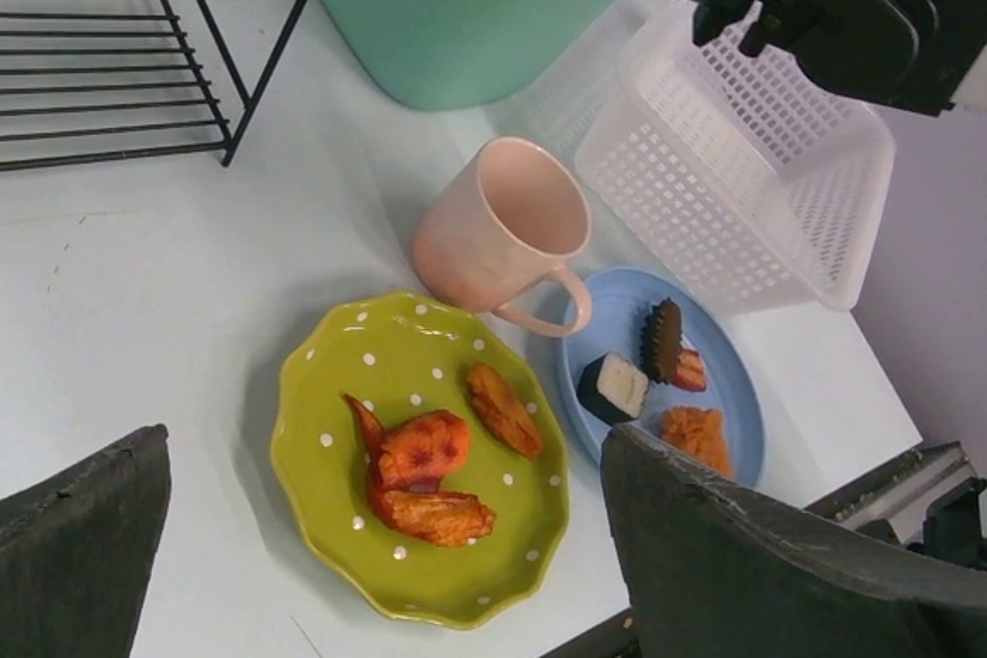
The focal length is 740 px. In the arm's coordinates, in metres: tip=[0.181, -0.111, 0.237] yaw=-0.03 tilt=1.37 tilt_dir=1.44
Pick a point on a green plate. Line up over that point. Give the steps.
Green plate: pixel (321, 502)
Where the gripper would land: (155, 598)
Gap right in the picture ≈ 0.076 m
Gap up in the picture ≈ 0.052 m
Picture right, in the arm's axes = (cos(yaw), sin(yaw)) = (cos(-0.03), sin(-0.03)) = (1.000, -0.030)
Picture up, in the arm's axes = (-sin(yaw), cos(yaw)) = (0.030, 1.000)
Move = gap right * picture right + gap up * picture up = 0.076 * (1.000, -0.030) + 0.052 * (0.030, 1.000) = (0.078, 0.050) m
Target = tip + move = (0.181, -0.111) + (0.078, 0.050) = (0.259, -0.061) m
Distance to move = sqrt(0.078^2 + 0.050^2) = 0.093 m
Already lined up (within 0.02 m)? 0.093 >= 0.02, so no
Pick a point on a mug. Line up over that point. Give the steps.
Mug: pixel (484, 227)
Where the gripper would land: (155, 598)
Gap right in the picture ≈ 0.147 m
Gap up in the picture ≈ 0.209 m
Picture right, in the arm's axes = (cos(yaw), sin(yaw)) = (cos(-0.03), sin(-0.03)) = (1.000, -0.030)
Picture up, in the arm's axes = (-sin(yaw), cos(yaw)) = (0.030, 1.000)
Move = gap right * picture right + gap up * picture up = 0.147 * (1.000, -0.030) + 0.209 * (0.030, 1.000) = (0.153, 0.205) m
Target = tip + move = (0.181, -0.111) + (0.153, 0.205) = (0.334, 0.094) m
Distance to move = sqrt(0.153^2 + 0.205^2) = 0.256 m
Already lined up (within 0.02 m)? 0.256 >= 0.02, so no
